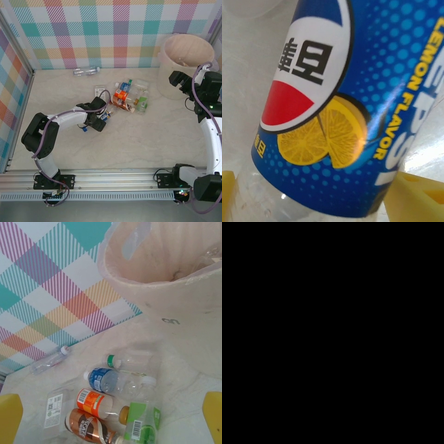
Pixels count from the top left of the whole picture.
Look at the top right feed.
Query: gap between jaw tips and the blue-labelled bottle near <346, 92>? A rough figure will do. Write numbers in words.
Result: Six centimetres.
